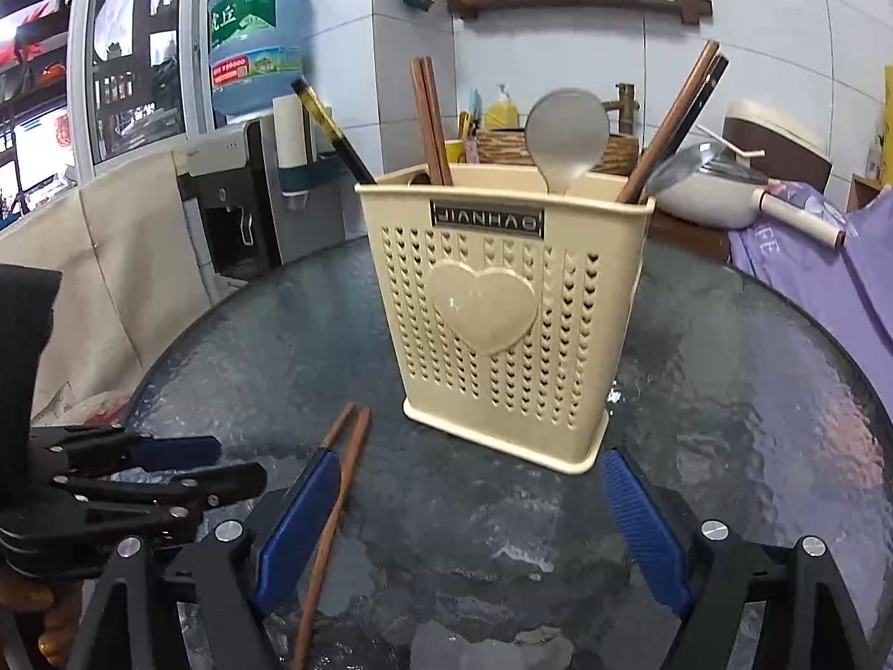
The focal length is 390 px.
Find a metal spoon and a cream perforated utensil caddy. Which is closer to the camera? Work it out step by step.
Metal spoon: at (565, 125), depth ~ 13.2 cm
Cream perforated utensil caddy: at (509, 285), depth ~ 16.9 cm
Comparison: 13.2 < 16.9
Closer: metal spoon
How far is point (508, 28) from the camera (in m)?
0.89
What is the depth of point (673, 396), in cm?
26.8
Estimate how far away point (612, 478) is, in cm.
10.7
